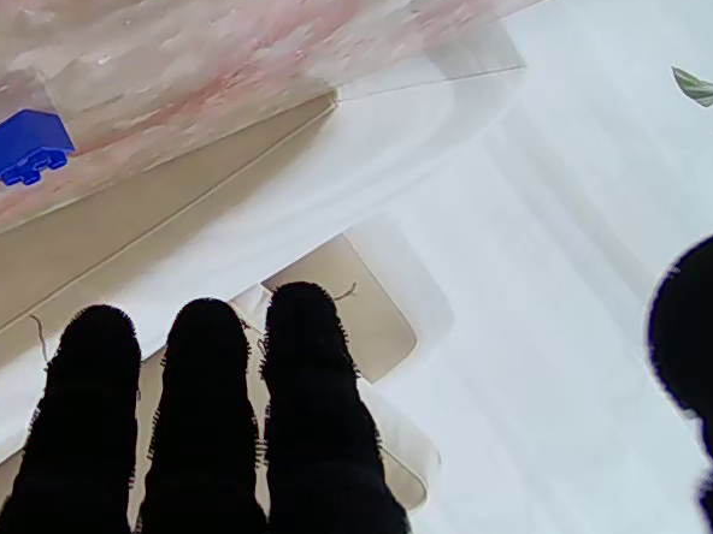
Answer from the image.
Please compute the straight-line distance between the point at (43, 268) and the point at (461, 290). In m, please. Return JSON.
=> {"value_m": 0.369}
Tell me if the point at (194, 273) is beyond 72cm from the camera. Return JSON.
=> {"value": false}
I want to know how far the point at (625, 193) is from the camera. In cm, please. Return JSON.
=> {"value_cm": 77.0}
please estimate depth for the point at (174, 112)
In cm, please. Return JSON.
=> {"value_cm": 39.0}
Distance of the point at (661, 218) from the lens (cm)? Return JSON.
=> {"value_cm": 78.7}
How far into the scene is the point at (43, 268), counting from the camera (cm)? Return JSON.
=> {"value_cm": 44.7}
